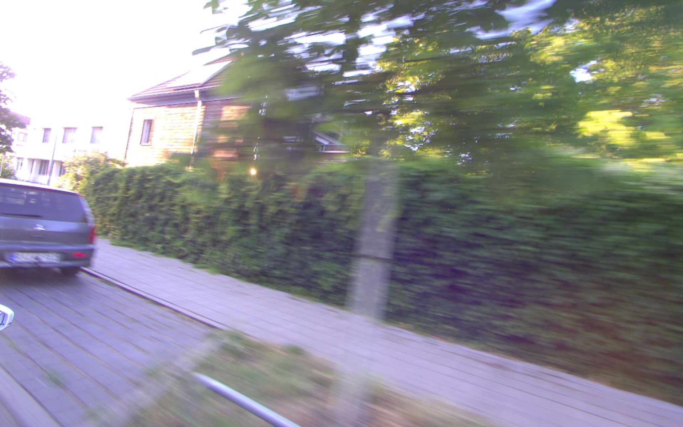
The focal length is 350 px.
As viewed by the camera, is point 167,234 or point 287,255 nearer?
point 287,255

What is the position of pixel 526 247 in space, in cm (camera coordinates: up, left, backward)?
(-33, -253, -484)

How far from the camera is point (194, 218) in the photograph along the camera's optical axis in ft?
28.2

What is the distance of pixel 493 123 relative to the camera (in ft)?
7.16

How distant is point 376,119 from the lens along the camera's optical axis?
2.45 m

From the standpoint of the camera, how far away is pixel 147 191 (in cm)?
999

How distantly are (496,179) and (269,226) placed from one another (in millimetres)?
5977

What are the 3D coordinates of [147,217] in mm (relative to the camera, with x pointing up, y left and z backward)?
(150, 5592, -10045)

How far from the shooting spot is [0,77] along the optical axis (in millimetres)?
9523

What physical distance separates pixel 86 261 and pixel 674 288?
810cm

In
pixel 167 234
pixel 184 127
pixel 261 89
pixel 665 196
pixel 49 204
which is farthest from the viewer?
pixel 184 127

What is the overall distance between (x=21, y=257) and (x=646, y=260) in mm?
8202

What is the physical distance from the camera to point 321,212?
6787 millimetres

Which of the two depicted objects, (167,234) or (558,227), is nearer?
(558,227)

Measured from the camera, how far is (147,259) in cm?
867

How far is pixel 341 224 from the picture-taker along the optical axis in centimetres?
637

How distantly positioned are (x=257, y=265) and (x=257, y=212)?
43.3 inches

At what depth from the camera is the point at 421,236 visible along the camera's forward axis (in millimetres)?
5597

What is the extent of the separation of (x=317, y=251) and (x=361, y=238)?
1.11 metres

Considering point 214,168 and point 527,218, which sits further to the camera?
point 527,218

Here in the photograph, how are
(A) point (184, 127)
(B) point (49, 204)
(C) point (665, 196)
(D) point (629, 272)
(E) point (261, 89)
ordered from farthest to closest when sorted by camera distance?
(A) point (184, 127) → (B) point (49, 204) → (D) point (629, 272) → (C) point (665, 196) → (E) point (261, 89)

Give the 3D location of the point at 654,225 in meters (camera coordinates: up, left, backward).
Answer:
(-0.02, -3.66, -4.13)

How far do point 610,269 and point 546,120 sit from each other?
3.50 m
